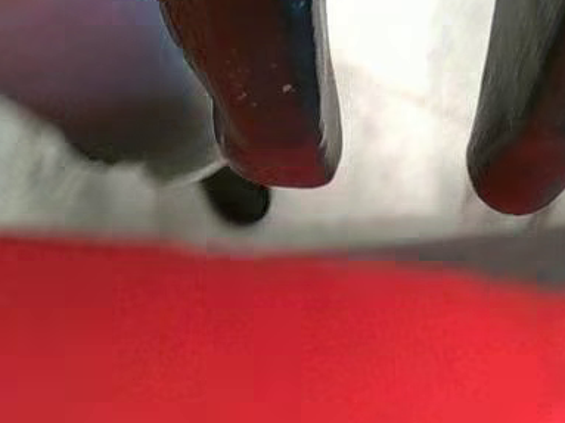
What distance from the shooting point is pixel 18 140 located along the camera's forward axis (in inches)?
24.32

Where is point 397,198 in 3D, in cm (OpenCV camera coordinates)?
(12.8, -1.5, 63.4)

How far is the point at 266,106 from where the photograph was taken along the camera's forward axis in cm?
6.9

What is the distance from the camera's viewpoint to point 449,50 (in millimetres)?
640

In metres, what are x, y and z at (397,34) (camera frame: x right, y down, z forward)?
(0.130, -0.201, 0.641)

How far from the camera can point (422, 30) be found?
25.26 inches

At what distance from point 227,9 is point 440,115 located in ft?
2.020

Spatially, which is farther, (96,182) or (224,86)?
(96,182)

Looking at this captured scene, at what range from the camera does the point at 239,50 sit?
6.1 cm

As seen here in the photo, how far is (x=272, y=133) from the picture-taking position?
7.5 centimetres

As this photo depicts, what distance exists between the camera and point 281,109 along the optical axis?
6.9cm

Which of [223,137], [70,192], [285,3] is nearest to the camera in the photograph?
[285,3]

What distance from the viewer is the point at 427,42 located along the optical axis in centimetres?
64.1

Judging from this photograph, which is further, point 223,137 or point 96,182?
point 96,182

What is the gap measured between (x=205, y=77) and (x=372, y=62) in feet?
1.974

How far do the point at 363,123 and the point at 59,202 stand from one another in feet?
1.074

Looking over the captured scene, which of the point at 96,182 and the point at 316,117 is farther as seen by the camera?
the point at 96,182

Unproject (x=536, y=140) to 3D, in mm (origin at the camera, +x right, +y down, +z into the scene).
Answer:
(33, -9, 71)

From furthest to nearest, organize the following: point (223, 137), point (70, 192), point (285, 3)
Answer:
point (70, 192) → point (223, 137) → point (285, 3)

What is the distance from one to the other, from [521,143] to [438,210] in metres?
0.581

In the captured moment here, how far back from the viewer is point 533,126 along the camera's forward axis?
69 millimetres

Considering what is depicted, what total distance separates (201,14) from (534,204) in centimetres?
6.2
